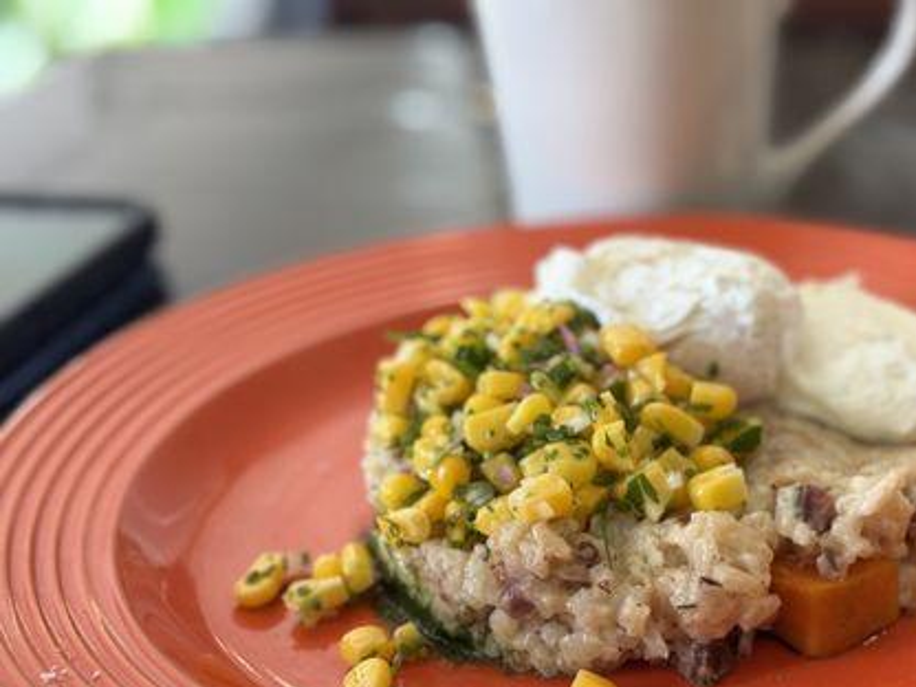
From the viewpoint of this photo, the roasted squash cube is 46.1 centimeters away.
Between the food plated on dish at pixel (648, 474) and point (344, 324), the lens is nearest to the food plated on dish at pixel (648, 474).
Point (155, 503) sits 52.4 centimeters from the camera.
A straight line from the food plated on dish at pixel (648, 474) to the roasted squash cube at pixel (835, 606) would be 4.8 centimeters long.
The actual distance between point (155, 503) and the corn salsa at pixel (544, 423) is close to 10.5 centimeters.
The camera is separated from the corn salsa by 47.9 centimeters.
